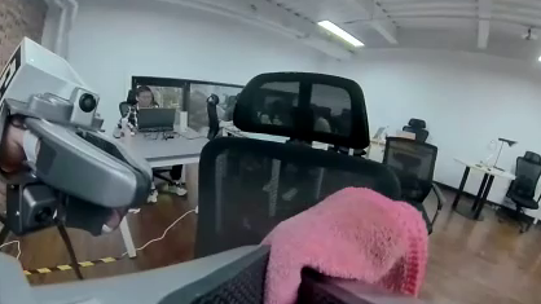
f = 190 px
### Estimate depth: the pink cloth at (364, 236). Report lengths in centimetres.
Estimated at 9.4 centimetres.

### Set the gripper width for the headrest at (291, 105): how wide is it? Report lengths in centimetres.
Maybe 15.5 centimetres.

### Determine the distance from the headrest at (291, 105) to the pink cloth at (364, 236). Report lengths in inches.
I'd say 15.6 inches.

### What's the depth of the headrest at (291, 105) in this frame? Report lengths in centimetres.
Roughly 45.7 centimetres from the viewpoint.

